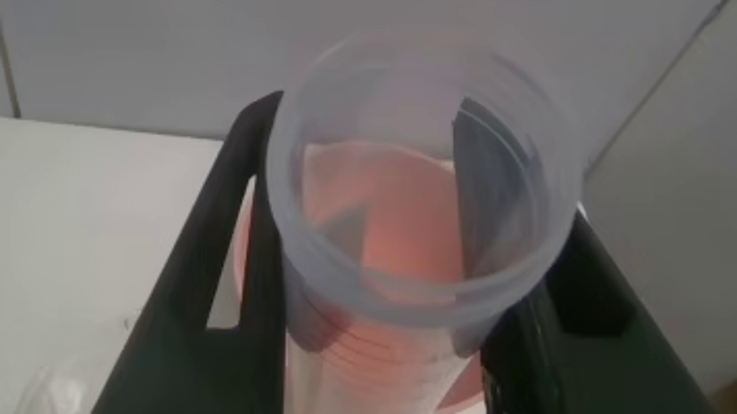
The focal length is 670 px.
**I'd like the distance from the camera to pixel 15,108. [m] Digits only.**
0.409

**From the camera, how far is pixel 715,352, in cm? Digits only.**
81.5

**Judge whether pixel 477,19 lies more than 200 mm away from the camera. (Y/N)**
Y

